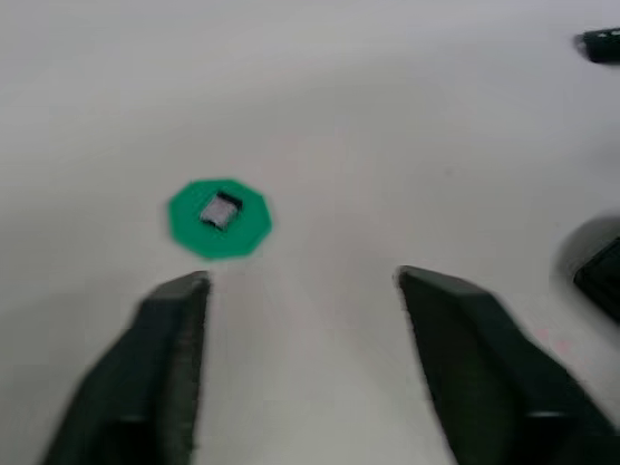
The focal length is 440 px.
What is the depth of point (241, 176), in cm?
23.0
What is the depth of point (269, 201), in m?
0.221
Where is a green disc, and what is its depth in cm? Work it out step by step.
Location: (220, 218)
Endpoints: (170, 219), (270, 219)
Apparent size = 270 - 170 = 100 px
Actual size ~ 4.7 cm
Distance = focal length * actual size / apparent size = 440 * 4.7 / 100 = 20.7 cm
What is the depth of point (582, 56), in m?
0.383
